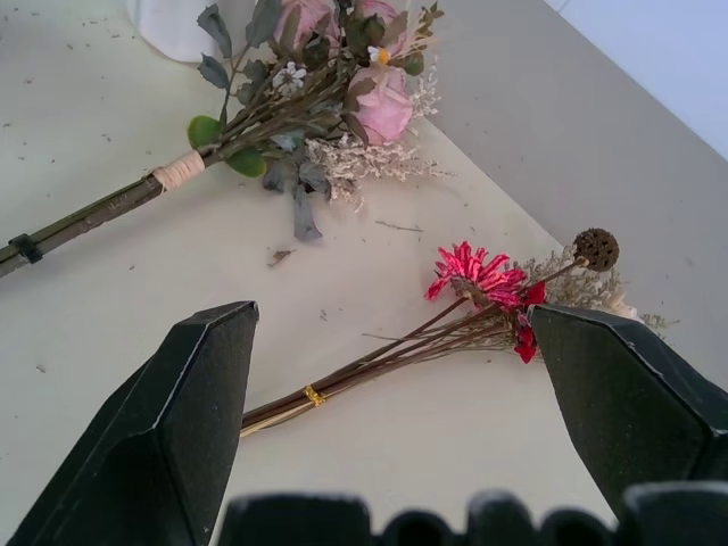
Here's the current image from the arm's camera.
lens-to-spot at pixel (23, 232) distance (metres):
0.200
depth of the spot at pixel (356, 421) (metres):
0.230
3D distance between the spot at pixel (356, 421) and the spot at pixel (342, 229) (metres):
0.123
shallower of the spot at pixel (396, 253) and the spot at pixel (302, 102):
spot at pixel (302, 102)
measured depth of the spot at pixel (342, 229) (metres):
0.293
